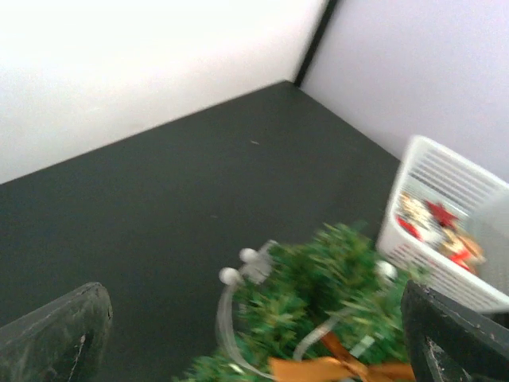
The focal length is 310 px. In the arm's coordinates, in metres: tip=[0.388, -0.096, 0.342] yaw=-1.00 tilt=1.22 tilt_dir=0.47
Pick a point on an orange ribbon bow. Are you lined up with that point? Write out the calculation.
Orange ribbon bow: pixel (322, 369)
Spot straight below the gripper: below the image
Offset right in the image ≈ 0.067 m
Offset up in the image ≈ 0.009 m
Image right, in the arm's axes = (cos(yaw), sin(yaw)) = (cos(-1.00), sin(-1.00)) = (0.540, -0.841)
Image up, in the arm's axes = (-sin(yaw), cos(yaw)) = (0.841, 0.540)
Move = offset right × image right + offset up × image up = 0.067 × (0.540, -0.841) + 0.009 × (0.841, 0.540) = (0.044, -0.051) m
Target = tip + move = (0.388, -0.096) + (0.044, -0.051) = (0.432, -0.147) m
Distance to move = √(0.044² + (-0.051)²) = 0.067 m
Lined up (within 0.02 m)? 0.067 ≥ 0.02, so no
